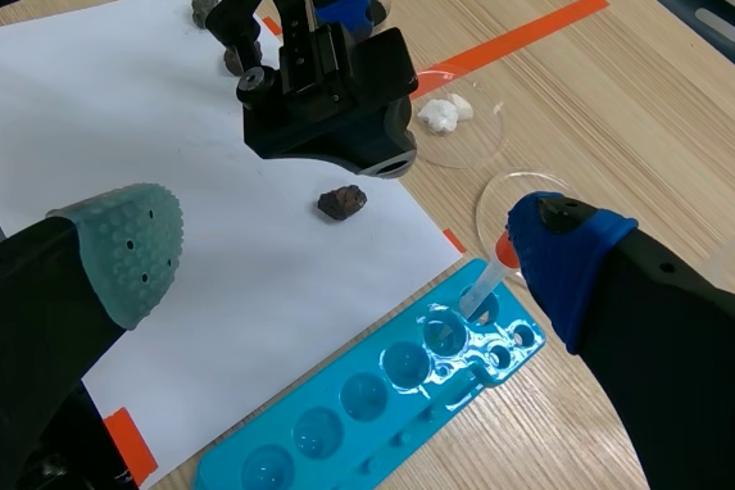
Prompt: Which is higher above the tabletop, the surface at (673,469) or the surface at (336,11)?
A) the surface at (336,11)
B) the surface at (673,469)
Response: B)

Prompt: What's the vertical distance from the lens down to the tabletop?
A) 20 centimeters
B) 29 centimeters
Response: B)

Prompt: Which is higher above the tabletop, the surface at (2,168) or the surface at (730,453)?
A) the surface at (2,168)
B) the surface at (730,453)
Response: B)

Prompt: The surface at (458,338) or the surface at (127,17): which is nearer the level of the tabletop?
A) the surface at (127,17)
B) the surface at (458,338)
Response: A)

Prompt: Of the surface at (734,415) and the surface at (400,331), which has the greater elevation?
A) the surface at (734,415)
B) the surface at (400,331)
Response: A)

